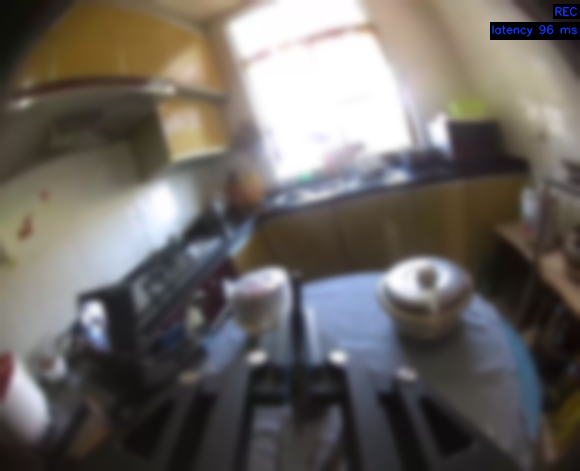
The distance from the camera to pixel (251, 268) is 109.8 cm.
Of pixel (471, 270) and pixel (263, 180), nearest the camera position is pixel (471, 270).
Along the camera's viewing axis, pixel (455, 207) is 92.4 cm out.
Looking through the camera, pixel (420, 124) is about 119.7 cm away.
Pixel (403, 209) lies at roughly 102.0 cm from the camera.
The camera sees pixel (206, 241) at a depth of 104.6 cm.
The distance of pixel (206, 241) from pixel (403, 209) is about 100.7 cm.
